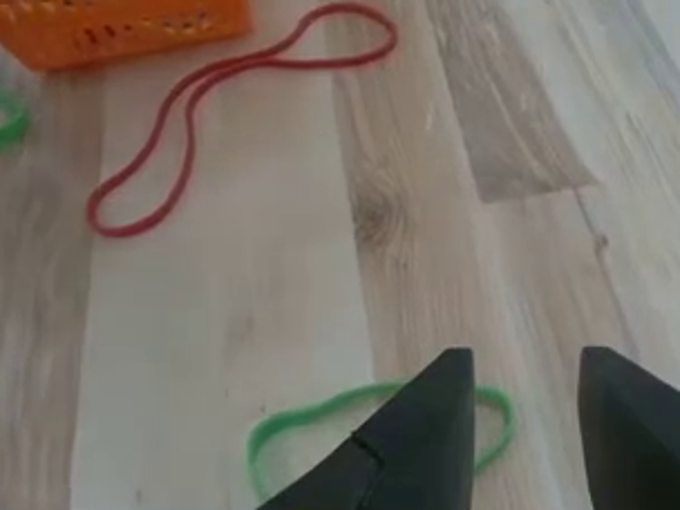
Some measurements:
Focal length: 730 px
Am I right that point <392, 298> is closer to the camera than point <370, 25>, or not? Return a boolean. True
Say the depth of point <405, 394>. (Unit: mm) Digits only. 87
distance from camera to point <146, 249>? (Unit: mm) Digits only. 257
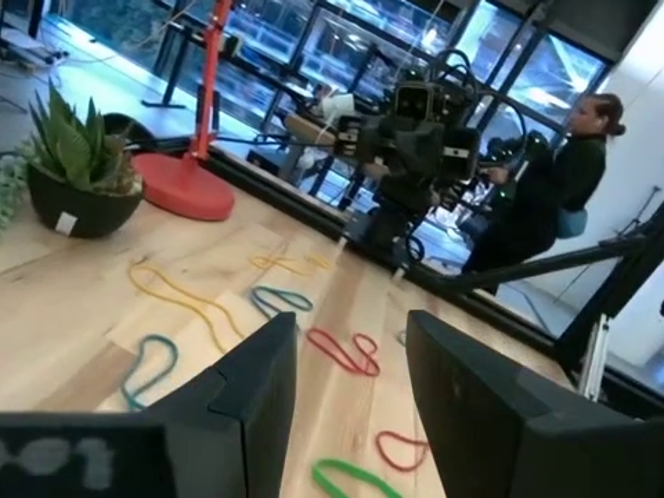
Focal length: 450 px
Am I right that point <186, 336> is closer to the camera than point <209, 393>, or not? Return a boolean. False
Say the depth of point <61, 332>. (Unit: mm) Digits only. 304
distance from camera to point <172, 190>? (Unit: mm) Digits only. 562
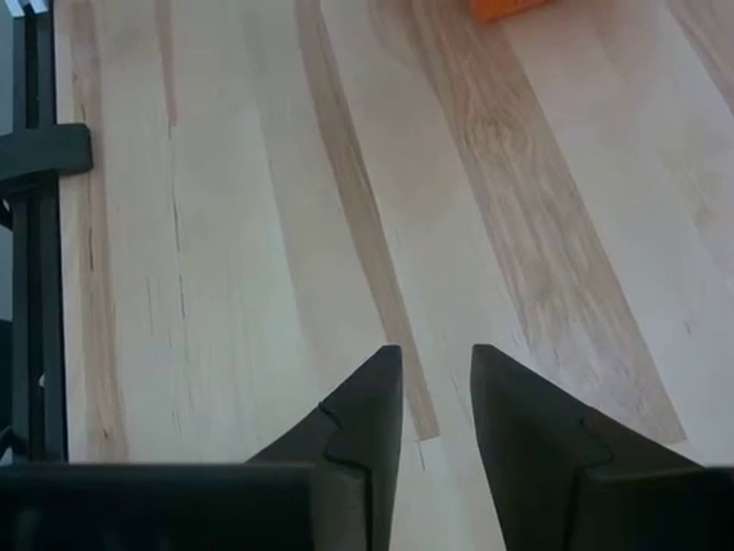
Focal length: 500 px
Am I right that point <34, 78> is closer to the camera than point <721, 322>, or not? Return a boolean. False
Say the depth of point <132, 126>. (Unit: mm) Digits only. 248
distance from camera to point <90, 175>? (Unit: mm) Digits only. 240
